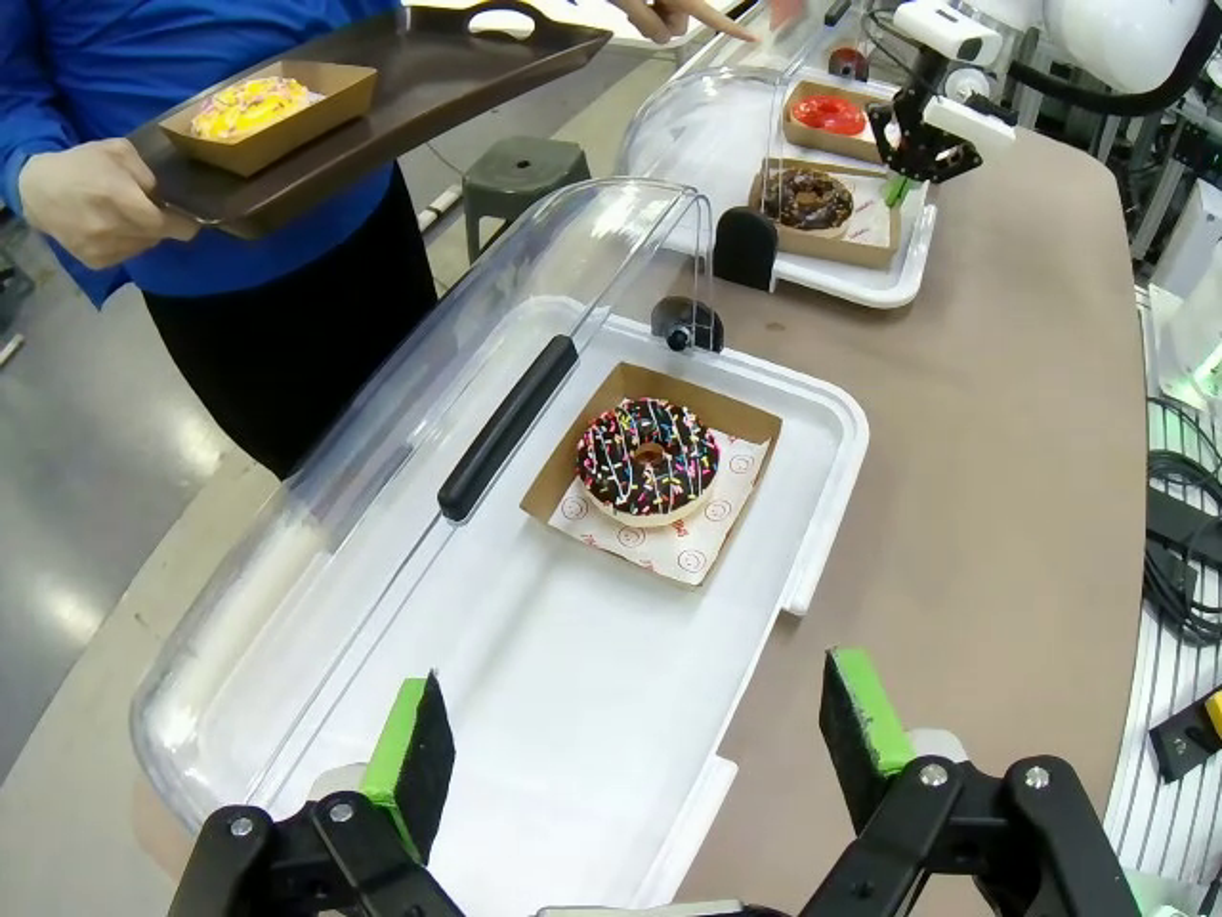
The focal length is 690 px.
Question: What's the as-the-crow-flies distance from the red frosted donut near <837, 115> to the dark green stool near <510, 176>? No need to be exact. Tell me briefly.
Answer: Looks like 108 centimetres.

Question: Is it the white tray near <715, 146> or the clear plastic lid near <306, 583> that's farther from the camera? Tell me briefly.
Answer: Looks like the white tray.

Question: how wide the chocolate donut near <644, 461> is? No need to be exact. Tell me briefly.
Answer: About 9 centimetres.

